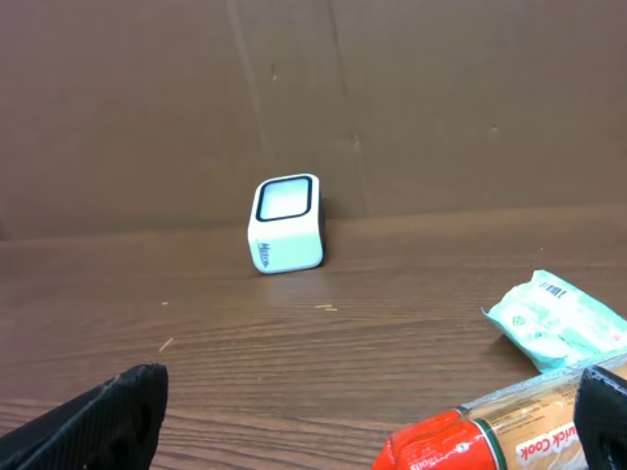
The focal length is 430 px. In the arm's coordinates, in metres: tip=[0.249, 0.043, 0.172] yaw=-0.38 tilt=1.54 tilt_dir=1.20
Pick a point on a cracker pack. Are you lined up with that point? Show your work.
Cracker pack: pixel (540, 424)
Where the gripper would land, going straight down: below the picture
Gap right in the picture ~ 0.071 m
Gap up in the picture ~ 0.083 m
Picture right, in the arm's axes = (cos(yaw), sin(yaw)) = (cos(-0.38), sin(-0.38)) = (0.929, -0.371)
Picture up, in the arm's axes = (-sin(yaw), cos(yaw)) = (0.371, 0.929)
Move = gap right * picture right + gap up * picture up = 0.071 * (0.929, -0.371) + 0.083 * (0.371, 0.929) = (0.097, 0.051) m
New position = tip + move = (0.249, 0.043) + (0.097, 0.051) = (0.346, 0.094) m
Distance to move = sqrt(0.097**2 + 0.051**2) = 0.110 m
Lined up (within 0.02 m)? 0.110 >= 0.02, so no
